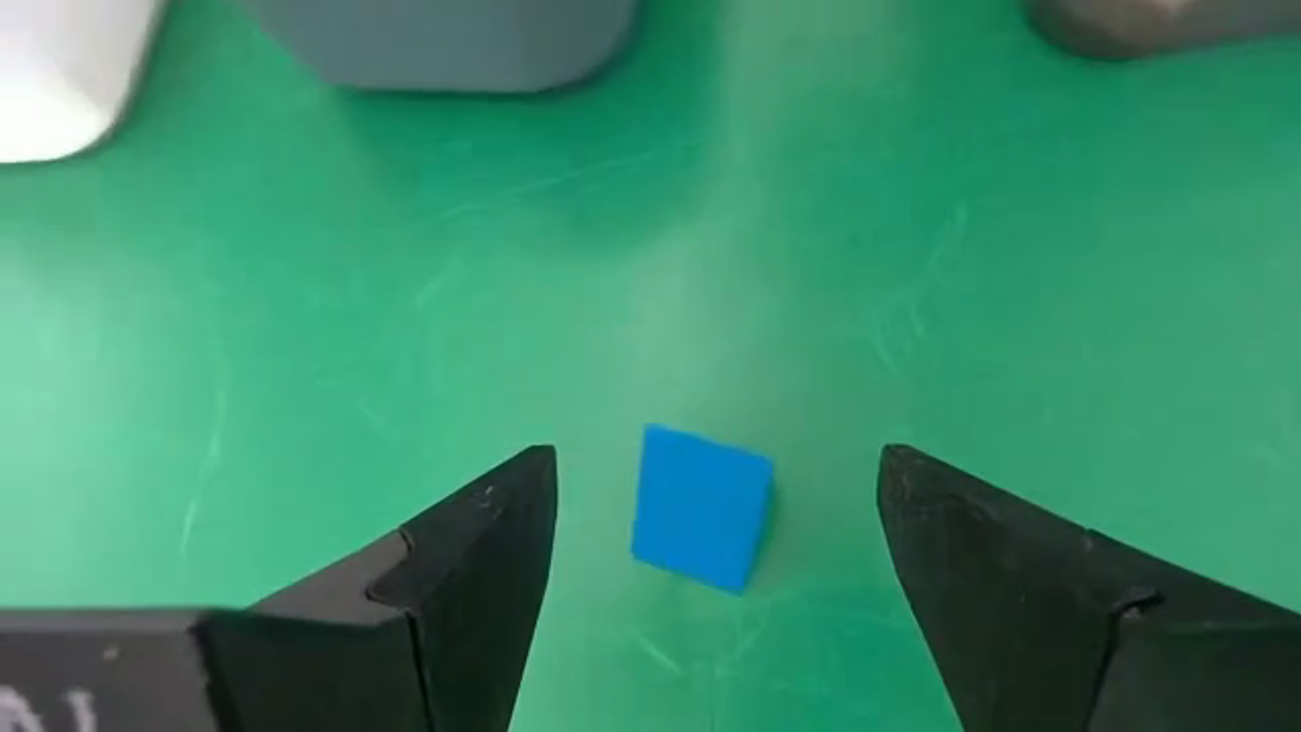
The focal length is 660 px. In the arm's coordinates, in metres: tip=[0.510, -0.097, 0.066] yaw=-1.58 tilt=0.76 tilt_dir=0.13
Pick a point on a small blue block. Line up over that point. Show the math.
Small blue block: at (700, 509)
Going straight down, the gripper lands at: (726, 532)
Offset right in the image: about -0.006 m
Offset up in the image: about 0.006 m
Image right, in the arm's axes = (cos(yaw), sin(yaw)) = (cos(-1.58), sin(-1.58)) = (-0.009, -1.000)
Image up, in the arm's axes = (-sin(yaw), cos(yaw)) = (1.000, -0.009)
Move = offset right * image right + offset up * image up = -0.006 * (-0.009, -1.000) + 0.006 * (1.000, -0.009) = (0.006, 0.006) m
Target = tip + move = (0.510, -0.097) + (0.006, 0.006) = (0.516, -0.091) m
Length of the move = sqrt(0.006^2 + 0.006^2) = 0.008 m
Lined up before the move (within 0.02 m)? 0.008 < 0.02, so yes
